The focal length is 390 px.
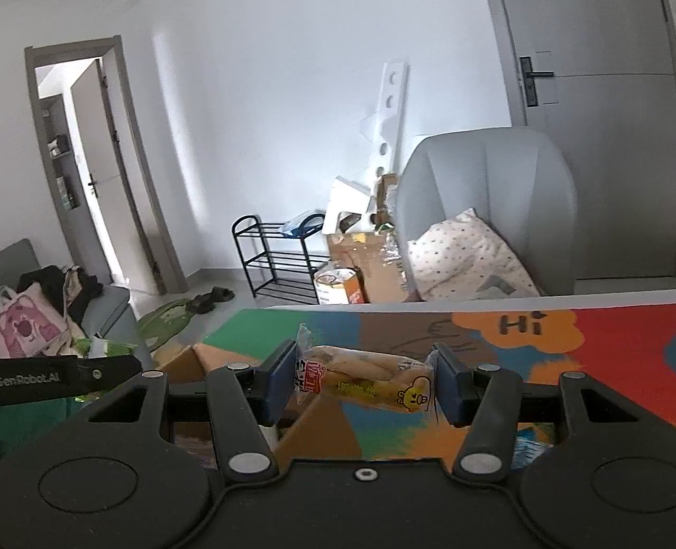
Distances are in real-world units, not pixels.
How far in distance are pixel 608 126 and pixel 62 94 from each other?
429.5cm

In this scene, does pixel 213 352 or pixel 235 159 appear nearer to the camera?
pixel 213 352

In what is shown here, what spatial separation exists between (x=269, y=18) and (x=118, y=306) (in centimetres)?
169.9

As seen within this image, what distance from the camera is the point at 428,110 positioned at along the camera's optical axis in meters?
1.735

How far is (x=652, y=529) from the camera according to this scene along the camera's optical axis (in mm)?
32

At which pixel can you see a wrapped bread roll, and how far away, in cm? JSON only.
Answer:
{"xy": [371, 380], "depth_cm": 12.6}

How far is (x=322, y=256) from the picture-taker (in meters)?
2.105

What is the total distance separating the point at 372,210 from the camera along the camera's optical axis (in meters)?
1.859

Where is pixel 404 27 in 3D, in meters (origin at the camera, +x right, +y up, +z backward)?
(0.301, 1.170, -1.597)

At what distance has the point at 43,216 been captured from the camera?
6.180ft

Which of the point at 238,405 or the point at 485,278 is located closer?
the point at 238,405

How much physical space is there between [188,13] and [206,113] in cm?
73.9

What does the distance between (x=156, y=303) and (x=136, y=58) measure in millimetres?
1880

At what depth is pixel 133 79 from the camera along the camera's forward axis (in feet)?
7.849

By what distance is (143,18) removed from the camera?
2237mm

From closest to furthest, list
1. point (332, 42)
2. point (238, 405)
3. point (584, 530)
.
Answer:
point (584, 530) < point (238, 405) < point (332, 42)

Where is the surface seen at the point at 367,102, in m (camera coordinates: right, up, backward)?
(0.141, 0.862, -1.850)

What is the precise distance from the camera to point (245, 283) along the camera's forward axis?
8.870 feet
